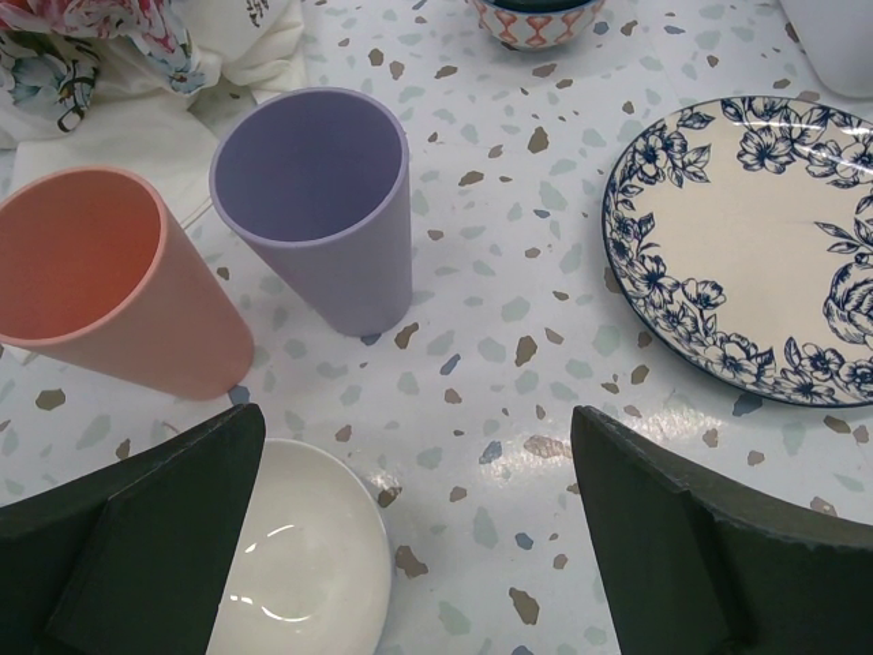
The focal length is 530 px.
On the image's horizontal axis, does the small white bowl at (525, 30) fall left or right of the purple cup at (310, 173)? Right.
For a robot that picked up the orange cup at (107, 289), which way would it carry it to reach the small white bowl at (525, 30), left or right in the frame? Right.
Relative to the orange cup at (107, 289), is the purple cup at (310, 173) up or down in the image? Up.
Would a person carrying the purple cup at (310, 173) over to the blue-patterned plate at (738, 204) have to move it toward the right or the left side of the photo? Right.
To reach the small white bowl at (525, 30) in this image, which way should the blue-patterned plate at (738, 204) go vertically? Up.
